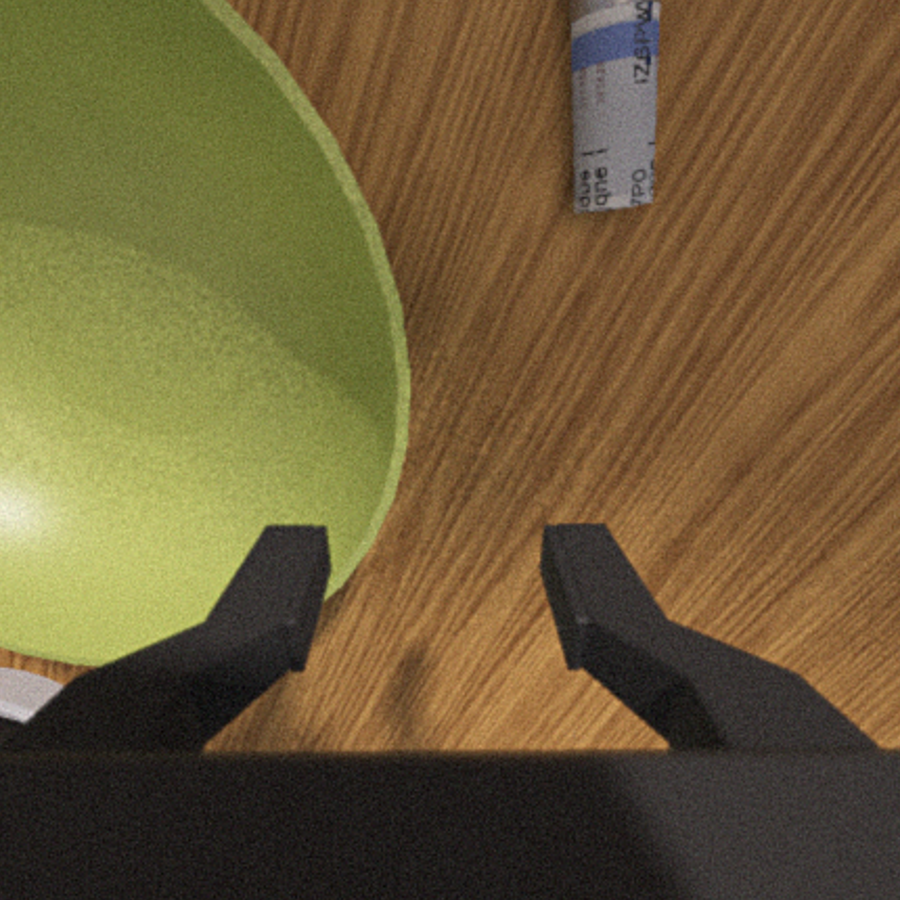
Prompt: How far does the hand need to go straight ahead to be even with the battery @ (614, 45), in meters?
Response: 0.075m

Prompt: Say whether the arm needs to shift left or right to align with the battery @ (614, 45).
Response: right

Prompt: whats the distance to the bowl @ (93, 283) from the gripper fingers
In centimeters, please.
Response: 15.1cm

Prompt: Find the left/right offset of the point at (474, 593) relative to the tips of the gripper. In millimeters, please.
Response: right by 17mm

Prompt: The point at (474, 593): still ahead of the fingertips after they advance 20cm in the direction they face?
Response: no

